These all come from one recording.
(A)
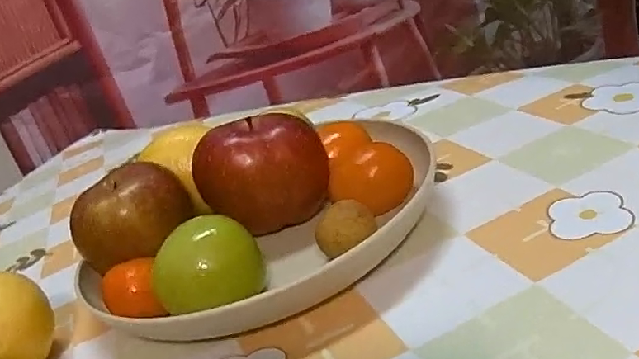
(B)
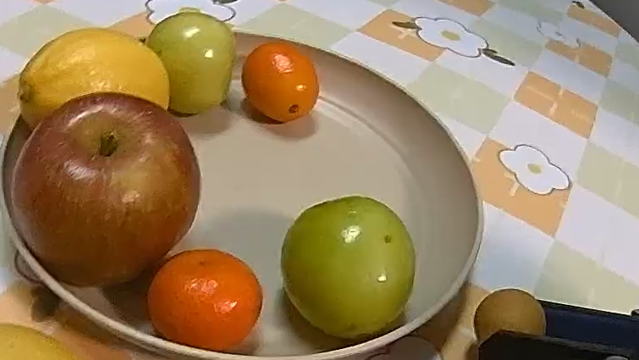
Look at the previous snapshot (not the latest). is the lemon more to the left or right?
Left
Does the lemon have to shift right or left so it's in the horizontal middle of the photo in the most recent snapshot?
Right
